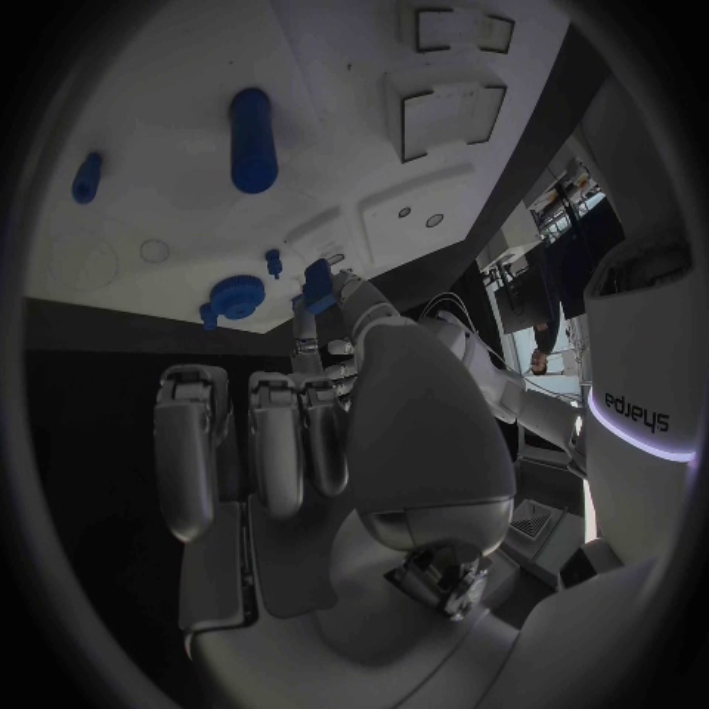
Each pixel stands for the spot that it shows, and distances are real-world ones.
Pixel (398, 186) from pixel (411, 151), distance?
5.3 cm

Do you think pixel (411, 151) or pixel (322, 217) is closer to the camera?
Pixel (411, 151)

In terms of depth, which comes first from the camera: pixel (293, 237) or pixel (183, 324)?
Pixel (293, 237)

